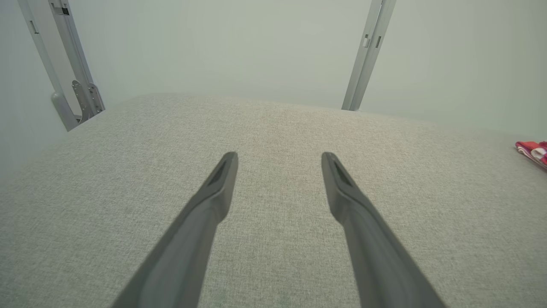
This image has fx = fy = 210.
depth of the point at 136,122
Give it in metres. 0.312
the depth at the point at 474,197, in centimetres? 24.9
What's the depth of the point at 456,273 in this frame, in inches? 6.9
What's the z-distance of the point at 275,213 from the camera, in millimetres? 205
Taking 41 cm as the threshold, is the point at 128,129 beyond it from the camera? no
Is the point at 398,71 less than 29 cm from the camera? no
